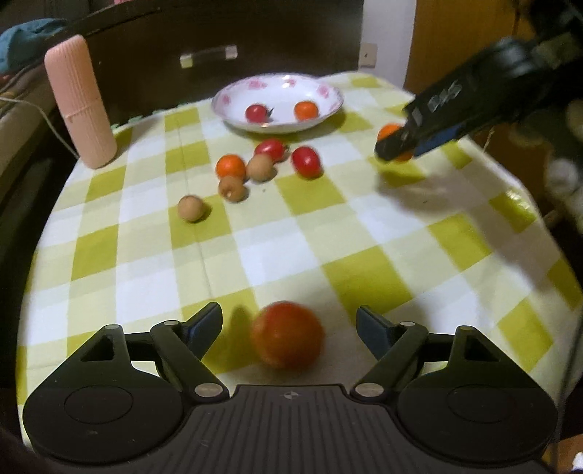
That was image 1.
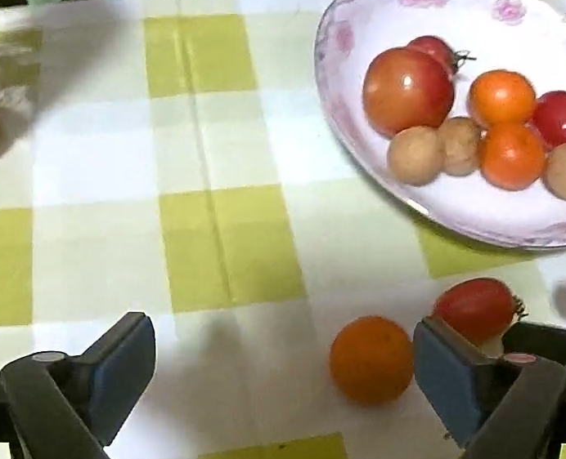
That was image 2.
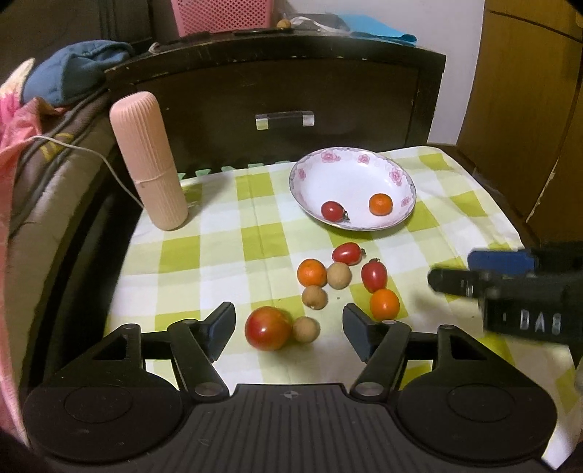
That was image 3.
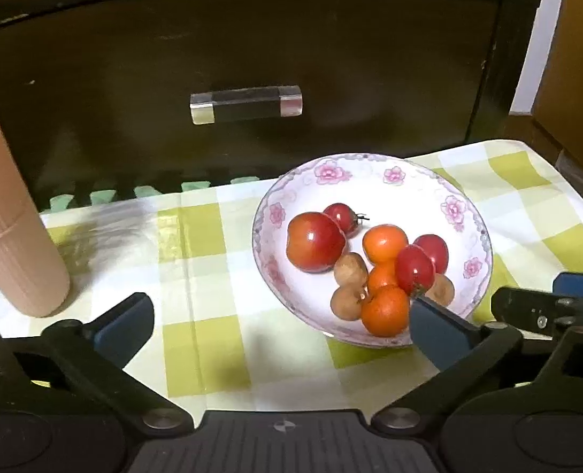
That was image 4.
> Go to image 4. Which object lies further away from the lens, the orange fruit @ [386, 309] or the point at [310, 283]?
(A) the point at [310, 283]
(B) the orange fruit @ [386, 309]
A
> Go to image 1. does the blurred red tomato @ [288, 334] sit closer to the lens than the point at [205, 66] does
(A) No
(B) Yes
B
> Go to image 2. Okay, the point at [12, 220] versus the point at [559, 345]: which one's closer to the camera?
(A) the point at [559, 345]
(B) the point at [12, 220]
A
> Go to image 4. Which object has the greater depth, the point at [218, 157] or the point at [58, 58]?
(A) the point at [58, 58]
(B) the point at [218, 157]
B
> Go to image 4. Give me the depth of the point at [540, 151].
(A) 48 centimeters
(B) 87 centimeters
B
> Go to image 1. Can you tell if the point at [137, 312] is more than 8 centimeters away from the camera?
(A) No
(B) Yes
B
